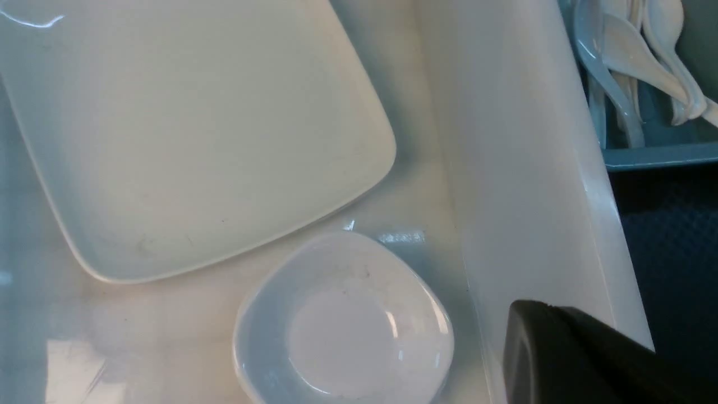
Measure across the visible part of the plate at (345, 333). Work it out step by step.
True size: about 13.4 cm
Edge pixels: (238, 317), (447, 317)
Size in pixels = 447 - 238 = 209 px
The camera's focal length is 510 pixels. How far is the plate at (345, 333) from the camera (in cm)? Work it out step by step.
Depth = focal length * true size / size in pixels = 510 * 13.4 / 209 = 32.7 cm
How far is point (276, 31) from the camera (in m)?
0.403
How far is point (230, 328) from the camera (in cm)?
35.5
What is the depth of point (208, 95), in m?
0.384
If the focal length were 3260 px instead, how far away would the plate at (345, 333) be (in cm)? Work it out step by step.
Depth = focal length * true size / size in pixels = 3260 * 13.4 / 209 = 209.0 cm
